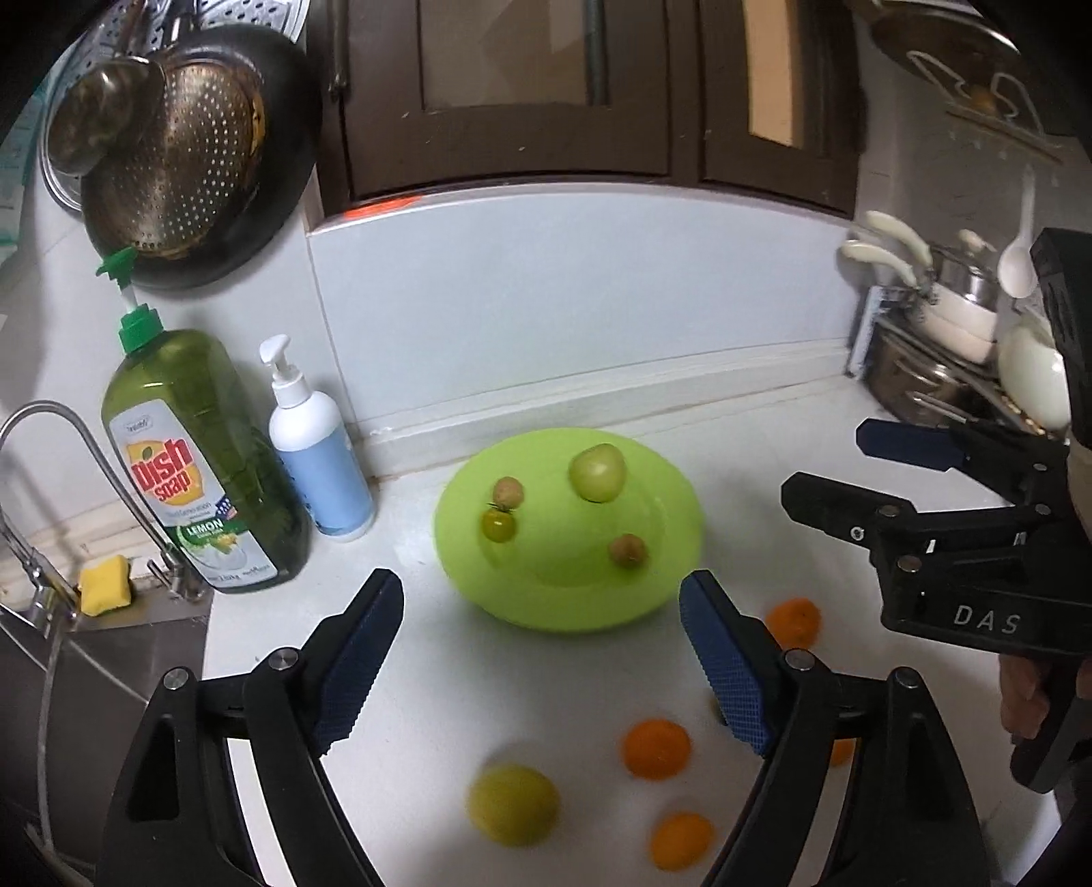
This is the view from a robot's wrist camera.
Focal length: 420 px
Judging by the image, how wide do you think the green plate is? No need to be exact.
21 cm
Which sits closer to the camera, the white-blue pump bottle seen at (308, 435) or the brown round fruit seen at (506, 490), in this frame?
the white-blue pump bottle
Determine whether the green dish soap bottle seen at (210, 475) or the green plate is closer to the camera.
the green dish soap bottle
